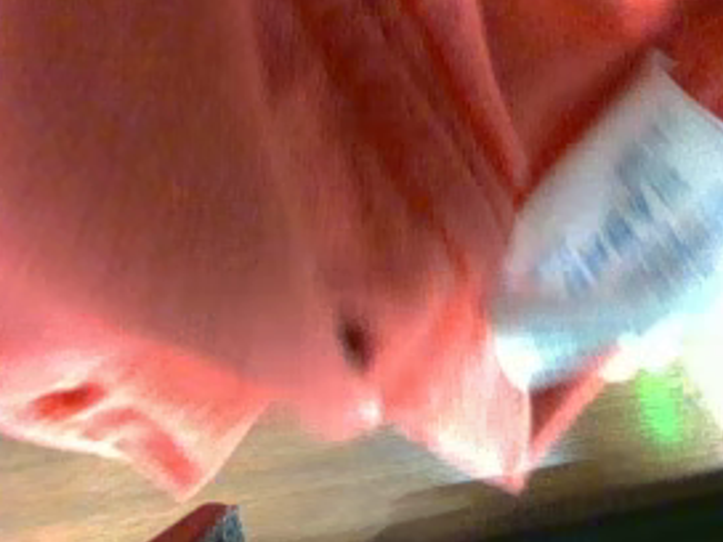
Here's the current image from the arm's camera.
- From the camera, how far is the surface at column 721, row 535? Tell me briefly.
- About 0.280 metres.
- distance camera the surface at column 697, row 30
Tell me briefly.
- About 0.136 metres.
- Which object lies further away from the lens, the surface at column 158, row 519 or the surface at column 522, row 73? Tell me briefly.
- the surface at column 158, row 519
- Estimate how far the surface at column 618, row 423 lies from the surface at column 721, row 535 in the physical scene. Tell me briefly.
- Roughly 0.077 metres in a straight line.
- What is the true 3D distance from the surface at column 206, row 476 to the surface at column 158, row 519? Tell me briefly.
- I'd say 0.030 metres.
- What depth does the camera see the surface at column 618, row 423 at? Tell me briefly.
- The surface at column 618, row 423 sits about 0.241 metres away.
